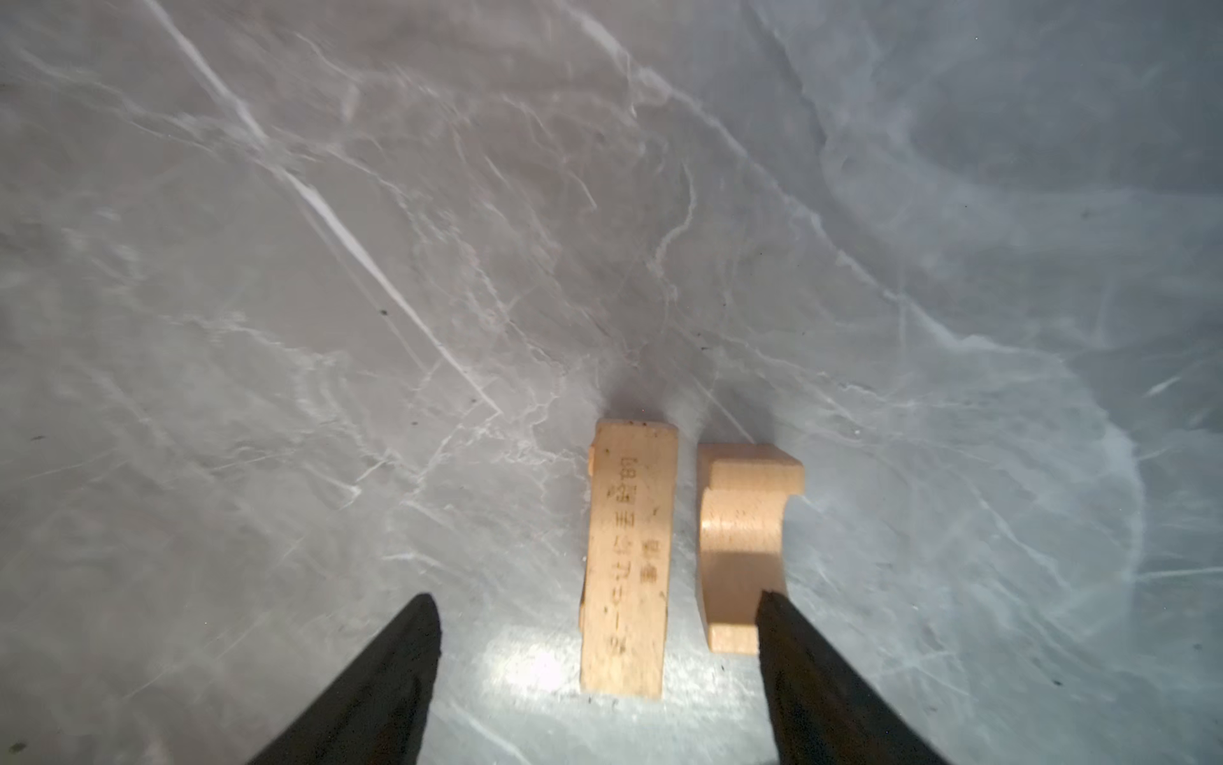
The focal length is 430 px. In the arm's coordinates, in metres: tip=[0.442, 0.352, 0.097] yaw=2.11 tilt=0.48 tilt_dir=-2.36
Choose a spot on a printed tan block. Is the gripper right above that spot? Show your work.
Printed tan block: at (625, 563)
Going straight down, the gripper lands at: (607, 552)
Offset right in the image ~ 0.006 m
Offset up in the image ~ -0.002 m
Image right, in the arm's axes = (cos(yaw), sin(yaw)) = (cos(2.11), sin(2.11)) = (-0.513, 0.858)
Image up, in the arm's axes = (-sin(yaw), cos(yaw)) = (-0.858, -0.513)
Move = offset right * image right + offset up * image up = 0.006 * (-0.513, 0.858) + (-0.002) * (-0.858, -0.513) = (-0.001, 0.006) m
Goal = tip + move = (0.442, 0.352) + (-0.001, 0.006) = (0.441, 0.358) m
Length of the move = sqrt((-0.001)**2 + 0.006**2) = 0.006 m
Lined up (within 0.02 m)? 0.006 < 0.02, so yes
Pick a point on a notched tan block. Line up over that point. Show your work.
Notched tan block: at (741, 542)
Going straight down, the gripper lands at: (607, 552)
Offset right in the image ~ 0.046 m
Offset up in the image ~ -0.008 m (as if seen from straight overhead; perspective puts the point's pixel above the landing spot)
Image right, in the arm's axes = (cos(yaw), sin(yaw)) = (cos(2.11), sin(2.11)) = (-0.513, 0.858)
Image up, in the arm's axes = (-sin(yaw), cos(yaw)) = (-0.858, -0.513)
Move = offset right * image right + offset up * image up = 0.046 * (-0.513, 0.858) + (-0.008) * (-0.858, -0.513) = (-0.017, 0.044) m
Goal = tip + move = (0.442, 0.352) + (-0.017, 0.044) = (0.425, 0.396) m
Length of the move = sqrt((-0.017)**2 + 0.044**2) = 0.047 m
Lined up before moving (within 0.02 m)? 0.047 >= 0.02, so no
